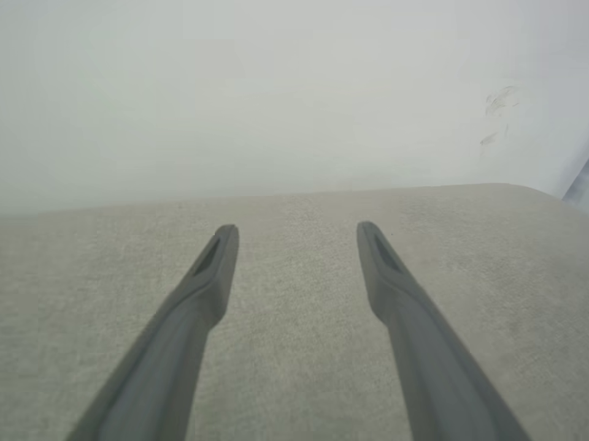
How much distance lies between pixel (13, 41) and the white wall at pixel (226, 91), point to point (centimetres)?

I get 25.6 centimetres.

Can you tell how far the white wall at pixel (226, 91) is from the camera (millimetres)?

I'd say 453 millimetres.

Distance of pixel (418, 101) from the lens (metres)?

It's roughly 0.566 metres from the lens.

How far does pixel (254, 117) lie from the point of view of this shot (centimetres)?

Looks like 48.9 centimetres.

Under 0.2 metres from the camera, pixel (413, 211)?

nope

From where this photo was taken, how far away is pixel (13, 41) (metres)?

Maybe 0.351 metres.

